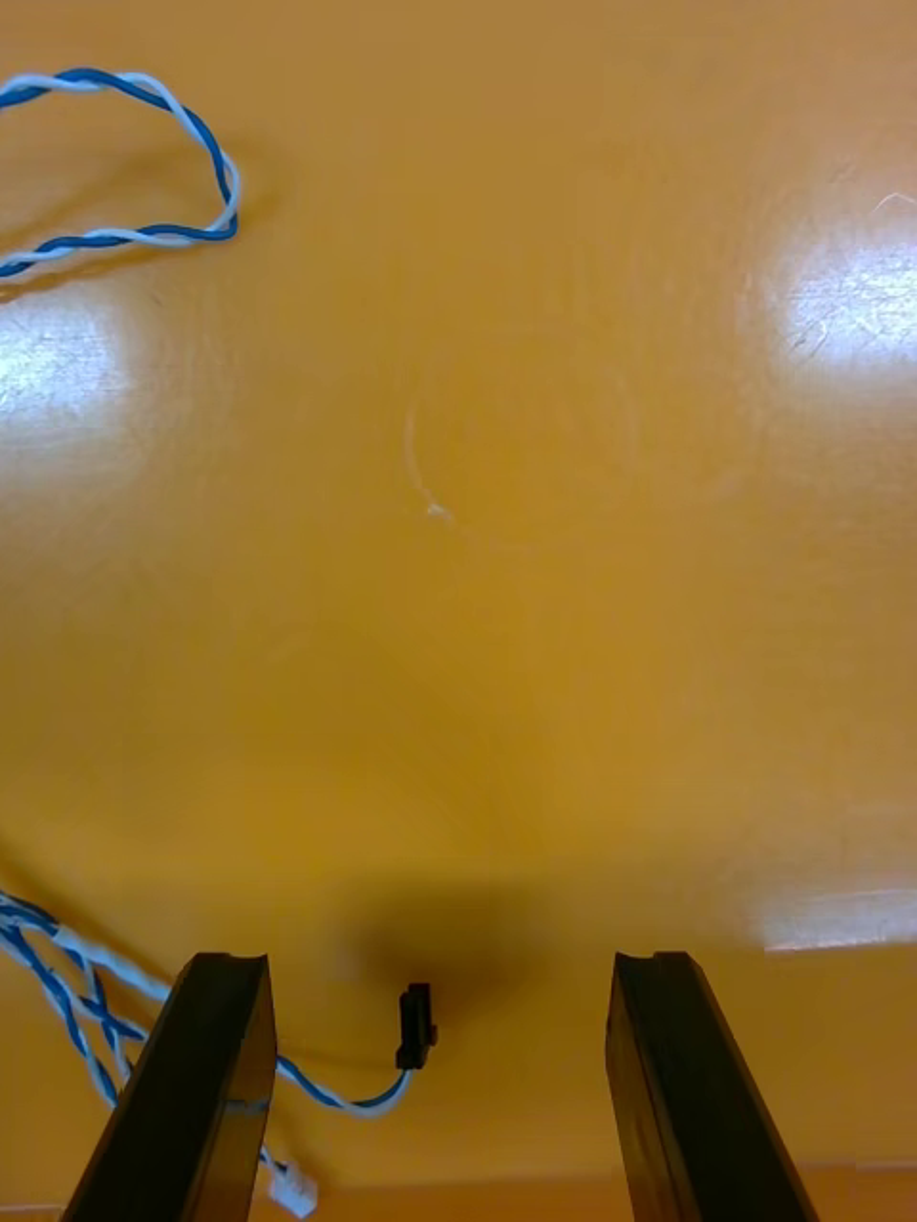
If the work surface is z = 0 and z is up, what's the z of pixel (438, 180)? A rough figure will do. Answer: Measured up from the work surface, pixel (438, 180) is at 0 centimetres.
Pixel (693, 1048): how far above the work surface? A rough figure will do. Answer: Pixel (693, 1048) is 4 centimetres above the work surface.
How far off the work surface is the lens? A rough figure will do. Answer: The lens's height over the work surface is 11 centimetres.
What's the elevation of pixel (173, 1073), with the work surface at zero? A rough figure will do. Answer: Measured up from the work surface, pixel (173, 1073) is at 4 centimetres.
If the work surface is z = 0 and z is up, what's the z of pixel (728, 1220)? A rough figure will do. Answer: Measured up from the work surface, pixel (728, 1220) is at 6 centimetres.
